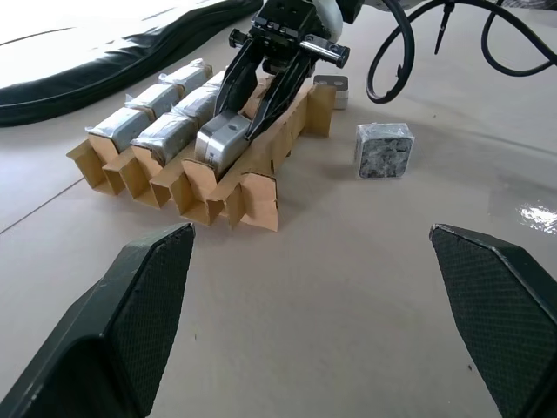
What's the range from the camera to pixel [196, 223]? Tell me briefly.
Estimated at 250mm.
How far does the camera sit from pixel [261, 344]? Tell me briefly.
About 179mm.
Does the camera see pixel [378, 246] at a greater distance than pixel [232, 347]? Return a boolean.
True
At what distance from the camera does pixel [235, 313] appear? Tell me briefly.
Maybe 193mm.
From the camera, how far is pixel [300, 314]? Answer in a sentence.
It's about 192mm away.
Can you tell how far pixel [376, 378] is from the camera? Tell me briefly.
About 165mm.
